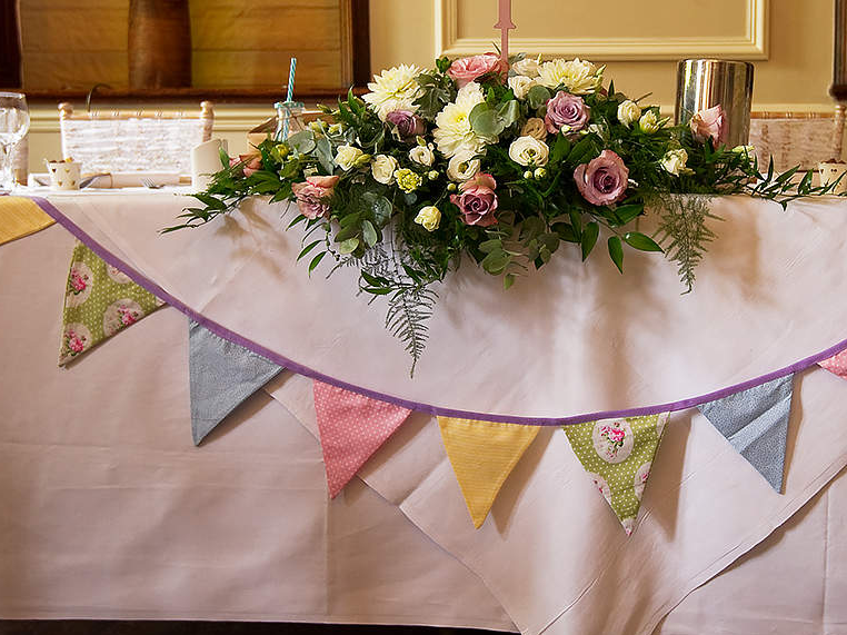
Q: Quick one: depth of the floral centrepiece arrangement?
A: 7.9ft
B: 19.1ft
C: 12.3ft
D: 5.1ft
A: D: 5.1ft
Q: The floral centrepiece arrangement at pixel [492, 178] from pixel [755, 384], distance?
A: 1.6ft
B: 0.2ft
C: 0.4ft
D: 0.8ft
A: A: 1.6ft
Q: Can you measure pixel [770, 248] to pixel [369, 156]?
A: 1.1ft
B: 1.9ft
A: B: 1.9ft
Q: Range to pixel [755, 384]?
A: 5.4ft
B: 24.3ft
C: 11.5ft
D: 51.6ft
A: A: 5.4ft
Q: what depth is pixel [669, 228] at
A: 5.3ft
B: 8.4ft
A: A: 5.3ft
